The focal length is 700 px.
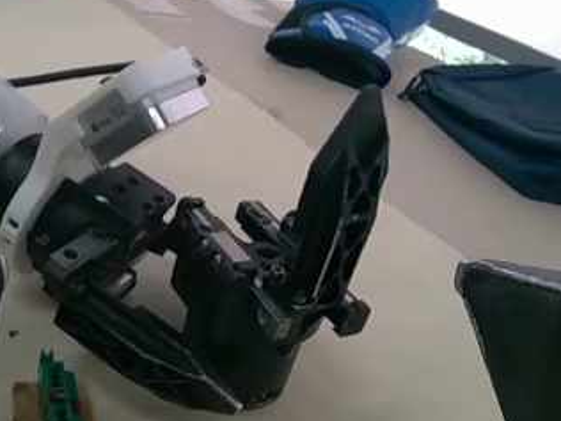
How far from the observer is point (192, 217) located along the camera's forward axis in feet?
0.886

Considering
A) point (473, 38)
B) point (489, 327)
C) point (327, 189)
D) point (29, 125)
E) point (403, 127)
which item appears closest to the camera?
point (489, 327)

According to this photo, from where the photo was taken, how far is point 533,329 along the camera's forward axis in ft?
0.295

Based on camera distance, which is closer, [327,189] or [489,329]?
[489,329]

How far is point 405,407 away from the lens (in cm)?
30.8

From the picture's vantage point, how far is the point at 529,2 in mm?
982

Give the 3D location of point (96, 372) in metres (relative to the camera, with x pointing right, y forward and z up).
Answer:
(-0.072, 0.269, -0.063)

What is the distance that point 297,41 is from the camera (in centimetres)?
70.9

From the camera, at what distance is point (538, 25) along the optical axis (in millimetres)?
974

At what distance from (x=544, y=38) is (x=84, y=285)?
871 millimetres

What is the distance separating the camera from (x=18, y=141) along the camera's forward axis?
282 mm

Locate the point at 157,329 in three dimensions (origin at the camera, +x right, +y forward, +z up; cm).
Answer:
(-4.5, 25.7, -4.4)

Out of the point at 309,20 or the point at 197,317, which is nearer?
the point at 197,317

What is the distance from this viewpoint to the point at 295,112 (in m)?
0.598

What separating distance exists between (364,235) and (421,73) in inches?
20.11

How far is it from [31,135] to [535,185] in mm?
417

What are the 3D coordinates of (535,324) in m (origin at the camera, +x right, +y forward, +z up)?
(0.031, 0.089, -0.014)

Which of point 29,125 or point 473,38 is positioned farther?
point 473,38

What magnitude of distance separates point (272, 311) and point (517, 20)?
2.847ft

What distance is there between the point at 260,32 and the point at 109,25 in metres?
0.198

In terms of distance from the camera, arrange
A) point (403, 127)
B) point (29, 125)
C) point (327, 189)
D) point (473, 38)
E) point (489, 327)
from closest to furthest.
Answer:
point (489, 327)
point (327, 189)
point (29, 125)
point (403, 127)
point (473, 38)

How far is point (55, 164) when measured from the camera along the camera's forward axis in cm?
25.5

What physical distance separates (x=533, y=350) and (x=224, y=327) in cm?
17.6
